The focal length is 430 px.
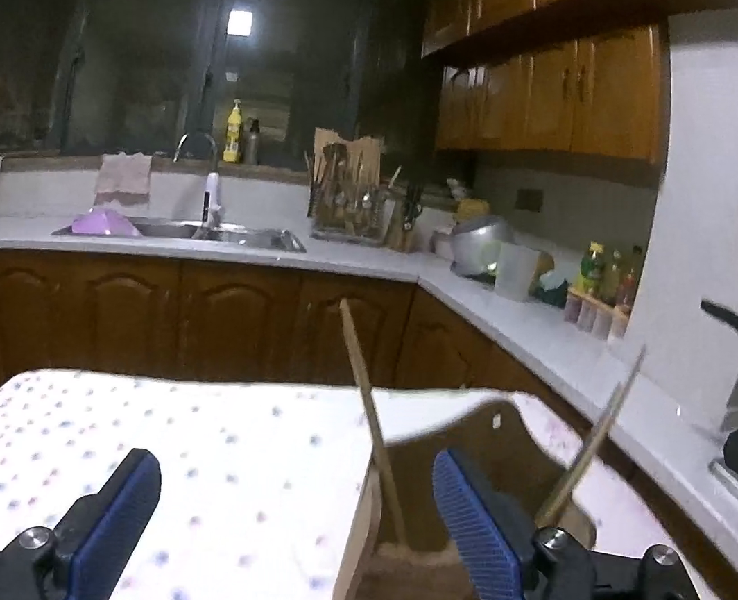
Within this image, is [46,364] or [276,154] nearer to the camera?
[46,364]

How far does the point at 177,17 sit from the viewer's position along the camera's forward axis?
148.6 cm

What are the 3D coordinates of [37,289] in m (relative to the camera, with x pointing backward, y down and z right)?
(-0.998, -0.055, -0.973)

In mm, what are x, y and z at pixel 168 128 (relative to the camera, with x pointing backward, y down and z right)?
(-1606, -768, -828)

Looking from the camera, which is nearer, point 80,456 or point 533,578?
point 533,578

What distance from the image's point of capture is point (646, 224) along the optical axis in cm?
109.3

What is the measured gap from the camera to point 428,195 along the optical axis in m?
1.890

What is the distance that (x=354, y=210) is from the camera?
5.254 feet

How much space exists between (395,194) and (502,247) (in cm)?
52.7

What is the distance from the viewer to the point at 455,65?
169.0 cm

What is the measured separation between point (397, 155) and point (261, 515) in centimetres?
181.2

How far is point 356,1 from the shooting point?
66.53 inches

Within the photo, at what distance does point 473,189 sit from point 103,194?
168.8 cm

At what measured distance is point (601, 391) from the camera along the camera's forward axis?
668mm

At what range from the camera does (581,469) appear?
242mm

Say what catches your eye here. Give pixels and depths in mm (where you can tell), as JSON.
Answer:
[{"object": "L-shaped kitchen counter", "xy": [189, 244], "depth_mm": 1151}, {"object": "brown wooden utensil holder", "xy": [425, 550]}, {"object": "utensil rack", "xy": [349, 196], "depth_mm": 1585}, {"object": "dotted tablecloth", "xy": [210, 460], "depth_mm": 389}]

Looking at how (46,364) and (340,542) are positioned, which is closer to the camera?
(340,542)

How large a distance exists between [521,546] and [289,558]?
11.36 inches
